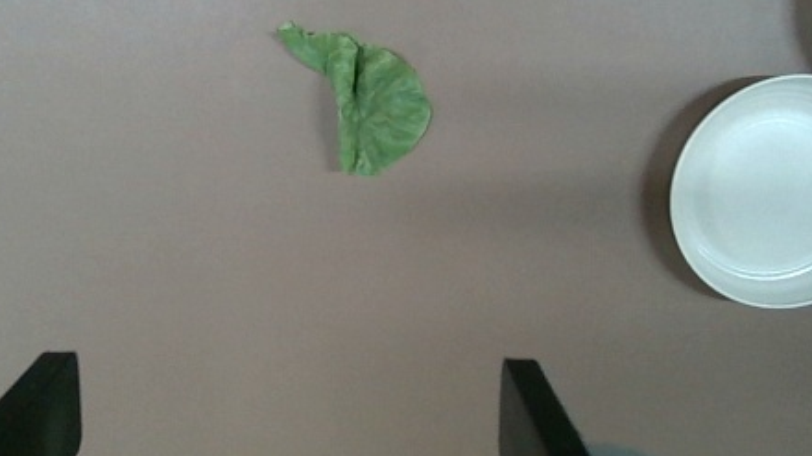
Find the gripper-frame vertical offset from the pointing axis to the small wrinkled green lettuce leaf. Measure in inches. 1.8 inches up.
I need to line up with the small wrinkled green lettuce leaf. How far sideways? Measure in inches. 1.8 inches to the right.
